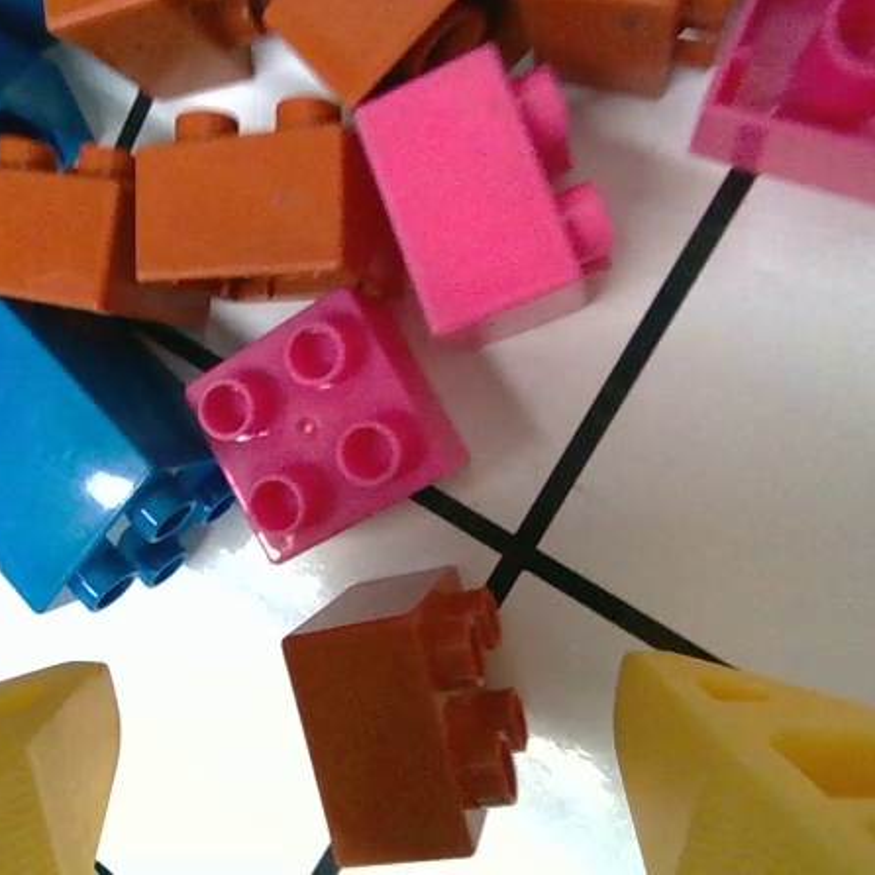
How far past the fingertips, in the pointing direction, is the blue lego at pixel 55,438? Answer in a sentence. To be level with the blue lego at pixel 55,438, the gripper must still advance 3.4 cm.
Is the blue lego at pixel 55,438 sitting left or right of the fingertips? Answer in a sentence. The side of the gripper that the blue lego at pixel 55,438 is on is the left.
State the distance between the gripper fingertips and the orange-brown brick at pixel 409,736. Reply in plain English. Distance from the fingertips to the orange-brown brick at pixel 409,736: 1.1 cm.
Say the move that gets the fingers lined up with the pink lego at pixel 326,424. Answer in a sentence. Centering the claw on the pink lego at pixel 326,424 means moving it 0.5 cm left and 2.0 cm up.
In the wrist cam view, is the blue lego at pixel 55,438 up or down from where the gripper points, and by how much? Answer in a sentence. For the arm to point straight at the blue lego at pixel 55,438, its up/down shift in the gripper's own frame is 1.7 cm up.
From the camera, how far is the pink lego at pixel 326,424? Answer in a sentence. The depth of the pink lego at pixel 326,424 is 11.4 cm.
